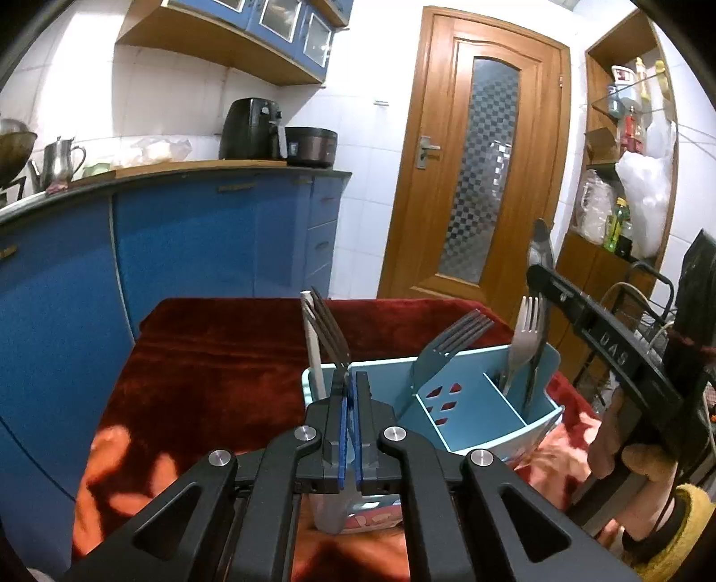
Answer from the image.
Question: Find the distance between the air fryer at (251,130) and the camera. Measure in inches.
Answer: 33.3 inches

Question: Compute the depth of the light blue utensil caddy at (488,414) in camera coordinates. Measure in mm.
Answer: 167 millimeters

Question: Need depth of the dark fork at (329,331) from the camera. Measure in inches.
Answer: 4.7 inches

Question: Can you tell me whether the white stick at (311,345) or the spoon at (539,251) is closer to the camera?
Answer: The white stick

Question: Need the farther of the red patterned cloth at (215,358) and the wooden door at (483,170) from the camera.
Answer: The wooden door

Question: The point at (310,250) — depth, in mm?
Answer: 1260 millimeters

